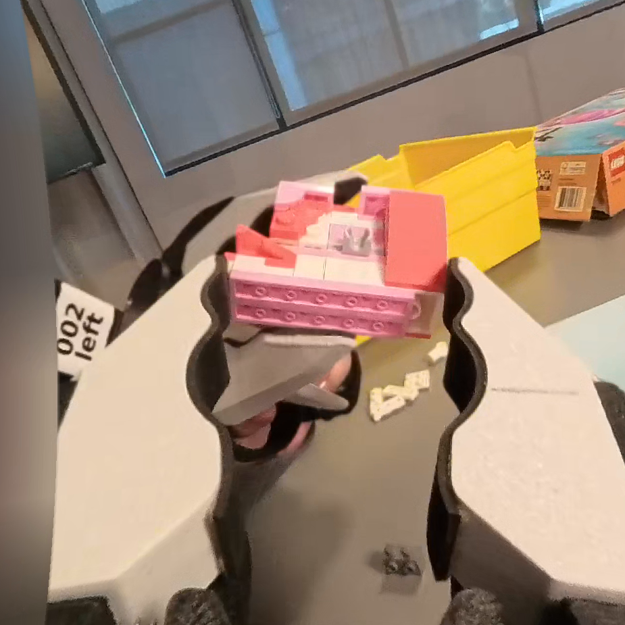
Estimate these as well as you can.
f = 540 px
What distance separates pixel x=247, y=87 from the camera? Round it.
2.9 metres.
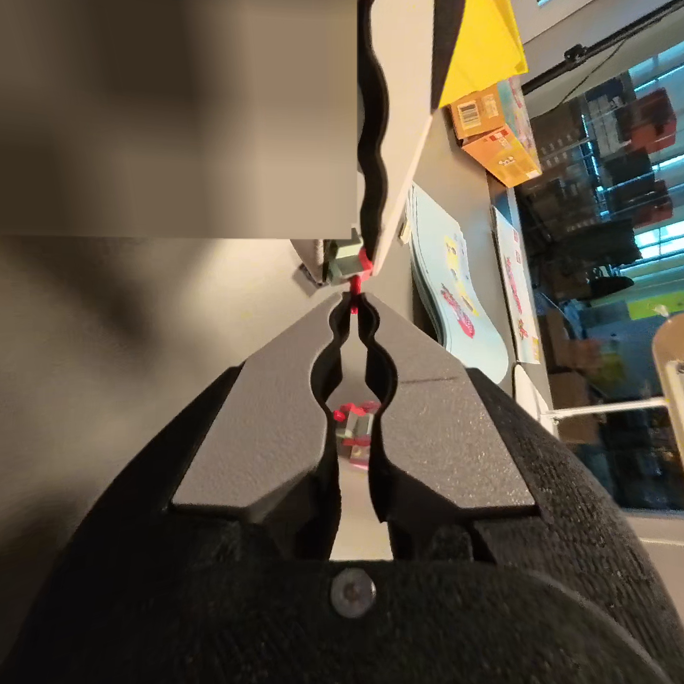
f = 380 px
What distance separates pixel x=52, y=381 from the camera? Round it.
0.1 metres.
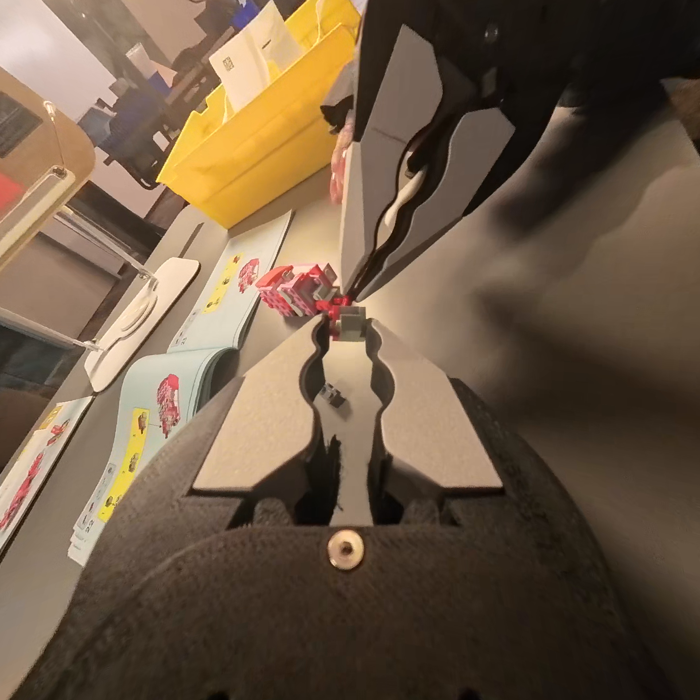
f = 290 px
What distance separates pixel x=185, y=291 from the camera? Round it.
0.4 metres.
